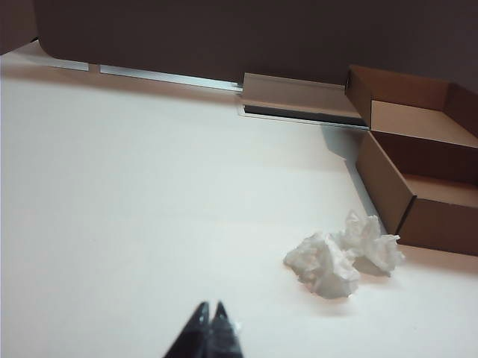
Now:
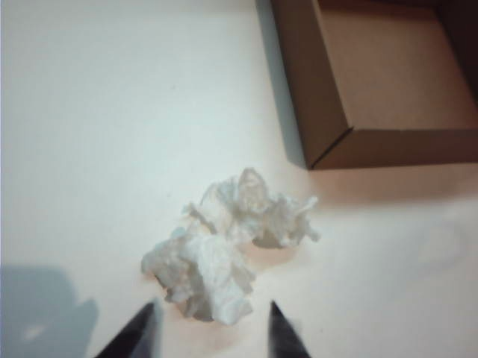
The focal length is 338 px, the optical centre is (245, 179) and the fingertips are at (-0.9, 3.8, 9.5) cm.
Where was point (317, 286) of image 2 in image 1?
[408, 303]
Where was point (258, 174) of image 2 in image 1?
[357, 216]
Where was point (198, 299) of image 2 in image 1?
[321, 274]
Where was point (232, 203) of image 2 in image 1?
[340, 241]
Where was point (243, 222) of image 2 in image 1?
[348, 250]
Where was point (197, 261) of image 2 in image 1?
[324, 243]
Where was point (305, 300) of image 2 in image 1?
[399, 308]
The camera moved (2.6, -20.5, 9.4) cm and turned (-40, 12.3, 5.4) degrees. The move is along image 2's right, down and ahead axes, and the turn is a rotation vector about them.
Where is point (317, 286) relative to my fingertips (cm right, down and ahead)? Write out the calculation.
Match in image 1: (408, 303)
Lens distortion: small
Corrected for the turn = (408, 303) rotated by (40, -12.3, -5.4) degrees = (324, 44)
Parallax in y = 44 - 286 = -242 px
Pixels from centre = 44 - 179 = -135 px
Depth = (focal length × move down - pixels from centre × move ahead) / parallax = (338 × (-20.5) - (-135) × 9.4) / (-242) = (-6929 - (-1269)) / (-242) = -5660 / (-242) = 23.4 cm
Right of the camera = (x - centre x) × depth / focal length = (317 - 245) × 23.4 / 338 = 5.0 cm
Down from the camera = (y - centre y) × depth / focal length = (286 - 179) × 23.4 / 338 = 7.4 cm
Offset = (right, down, depth) - fingertips = (5.0, 7.4, 23.4) - (-0.9, 3.8, 9.5) = (5.9, 3.6, 13.9) cm
Between the fingers? no
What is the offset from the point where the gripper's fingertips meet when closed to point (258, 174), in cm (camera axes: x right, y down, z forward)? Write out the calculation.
Match in image 1: (357, 216)
Lens distortion: small
Corrected for the turn = (357, 216) rotated by (40, -12.3, -5.4) degrees = (283, -52)
Parallax in y = -52 - 174 = -226 px
Pixels from centre = -52 - 179 = -231 px
Depth = (focal length × move down - pixels from centre × move ahead) / parallax = (338 × (-20.5) - (-231) × 9.4) / (-226) = (-6929 - (-2171.4)) / (-226) = -4757.6 / (-226) = 21.1 cm
Right of the camera = (x - centre x) × depth / focal length = (258 - 245) × 21.1 / 338 = 0.8 cm
Down from the camera = (y - centre y) × depth / focal length = (174 - 179) × 21.1 / 338 = -0.3 cm
Offset = (right, down, depth) - fingertips = (0.8, -0.3, 21.1) - (-0.9, 3.8, 9.5) = (1.7, -4.1, 11.6) cm
Between the fingers? no
